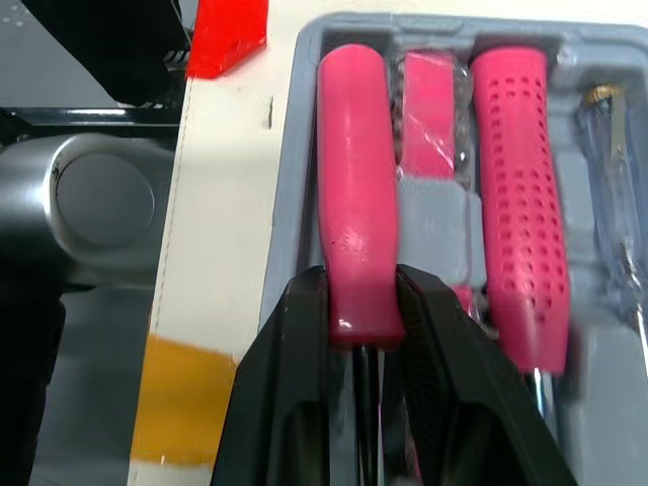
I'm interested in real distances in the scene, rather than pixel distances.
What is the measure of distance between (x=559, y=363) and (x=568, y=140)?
0.074 meters

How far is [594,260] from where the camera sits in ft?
0.386

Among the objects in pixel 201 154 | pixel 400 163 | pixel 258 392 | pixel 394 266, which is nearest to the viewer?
pixel 258 392

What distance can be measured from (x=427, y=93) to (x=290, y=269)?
0.069 metres

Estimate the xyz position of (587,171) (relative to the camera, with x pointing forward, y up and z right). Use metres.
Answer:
(0.124, 0.023, 0.083)

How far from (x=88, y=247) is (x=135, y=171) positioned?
55 millimetres

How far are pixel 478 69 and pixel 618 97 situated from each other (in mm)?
44

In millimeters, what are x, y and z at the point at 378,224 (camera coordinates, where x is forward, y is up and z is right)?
(94, 5, 13)

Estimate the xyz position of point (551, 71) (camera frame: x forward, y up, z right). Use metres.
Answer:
(0.126, 0.056, 0.073)

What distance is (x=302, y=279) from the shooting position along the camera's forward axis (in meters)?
0.087

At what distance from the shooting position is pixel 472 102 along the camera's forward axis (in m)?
0.128

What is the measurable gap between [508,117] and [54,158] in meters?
0.217

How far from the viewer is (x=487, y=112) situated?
0.122 meters

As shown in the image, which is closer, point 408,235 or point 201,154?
point 408,235

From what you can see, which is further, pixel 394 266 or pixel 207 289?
pixel 207 289

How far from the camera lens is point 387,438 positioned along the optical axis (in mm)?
93

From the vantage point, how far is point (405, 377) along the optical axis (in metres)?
0.085

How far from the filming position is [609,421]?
9.8 cm

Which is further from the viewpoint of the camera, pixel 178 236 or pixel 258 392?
pixel 178 236

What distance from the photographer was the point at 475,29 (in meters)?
0.121

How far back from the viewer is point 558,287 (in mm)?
104

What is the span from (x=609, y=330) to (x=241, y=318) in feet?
0.345

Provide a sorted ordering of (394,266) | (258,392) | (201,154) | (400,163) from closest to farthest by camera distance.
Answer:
(258,392), (394,266), (400,163), (201,154)
